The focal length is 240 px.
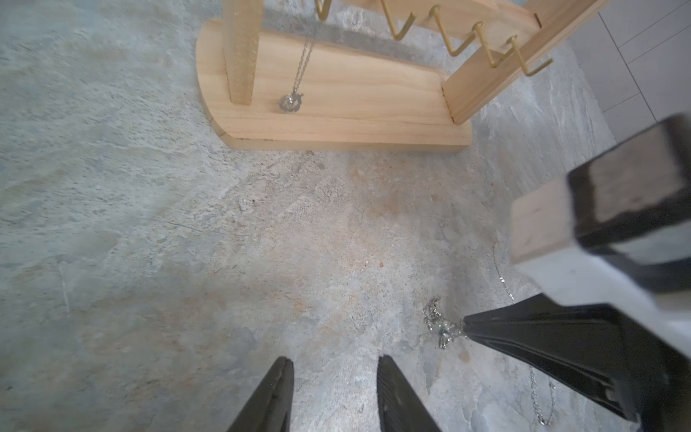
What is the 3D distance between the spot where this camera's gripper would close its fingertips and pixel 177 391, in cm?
7.6

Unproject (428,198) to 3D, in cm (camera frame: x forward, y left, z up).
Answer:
(21.1, -8.1, 2.3)

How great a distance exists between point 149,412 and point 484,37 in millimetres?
269

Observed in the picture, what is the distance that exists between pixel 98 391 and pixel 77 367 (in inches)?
0.51

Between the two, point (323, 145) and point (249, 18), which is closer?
point (249, 18)

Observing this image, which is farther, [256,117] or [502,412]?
[502,412]

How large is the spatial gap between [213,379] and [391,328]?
10.7cm

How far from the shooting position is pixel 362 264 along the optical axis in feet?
0.544

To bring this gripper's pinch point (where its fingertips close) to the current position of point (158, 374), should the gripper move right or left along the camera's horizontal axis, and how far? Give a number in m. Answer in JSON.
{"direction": "left", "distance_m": 0.080}

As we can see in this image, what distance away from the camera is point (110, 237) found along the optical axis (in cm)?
11.5

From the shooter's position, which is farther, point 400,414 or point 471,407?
point 471,407

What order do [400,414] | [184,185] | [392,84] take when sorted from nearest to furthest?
[400,414]
[184,185]
[392,84]

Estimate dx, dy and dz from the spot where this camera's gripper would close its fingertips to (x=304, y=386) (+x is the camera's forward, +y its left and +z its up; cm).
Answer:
(3.6, 1.7, -3.1)

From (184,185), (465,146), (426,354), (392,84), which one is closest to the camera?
(184,185)

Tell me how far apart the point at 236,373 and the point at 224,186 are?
9.5 cm

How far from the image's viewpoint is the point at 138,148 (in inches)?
5.12

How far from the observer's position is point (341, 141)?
178 mm

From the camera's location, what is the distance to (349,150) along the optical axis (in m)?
0.188

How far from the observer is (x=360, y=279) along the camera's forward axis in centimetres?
16.2

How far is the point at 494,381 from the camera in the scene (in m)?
0.185

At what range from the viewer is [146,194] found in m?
0.126

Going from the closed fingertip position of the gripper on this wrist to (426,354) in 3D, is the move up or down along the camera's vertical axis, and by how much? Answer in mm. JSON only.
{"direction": "down", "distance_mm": 32}

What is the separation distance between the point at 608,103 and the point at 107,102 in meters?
0.794

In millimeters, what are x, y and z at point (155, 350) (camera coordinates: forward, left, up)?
(111, 83, -53)

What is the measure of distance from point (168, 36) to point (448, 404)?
0.957 ft

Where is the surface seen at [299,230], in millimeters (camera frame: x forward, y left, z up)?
(155, 23, -3)

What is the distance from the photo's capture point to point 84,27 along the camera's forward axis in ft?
0.445
